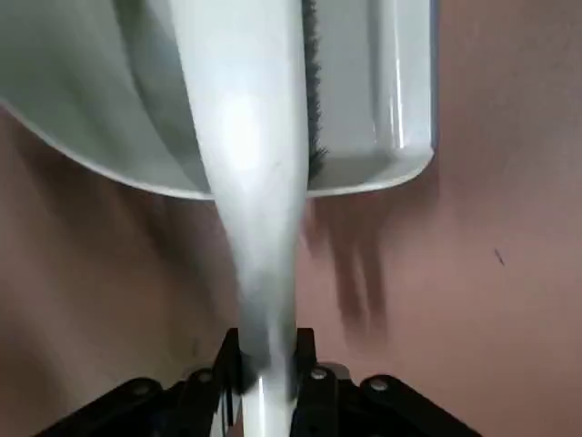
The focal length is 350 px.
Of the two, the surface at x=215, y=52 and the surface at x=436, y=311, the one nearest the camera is the surface at x=215, y=52.
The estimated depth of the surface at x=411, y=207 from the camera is 18.3 cm.
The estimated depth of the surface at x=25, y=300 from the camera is 25.4 cm.
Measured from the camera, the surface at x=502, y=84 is 15.4 cm away.
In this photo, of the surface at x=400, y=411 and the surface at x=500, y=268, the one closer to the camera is the surface at x=400, y=411.
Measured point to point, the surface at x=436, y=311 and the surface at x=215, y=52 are 18.2 cm apart.
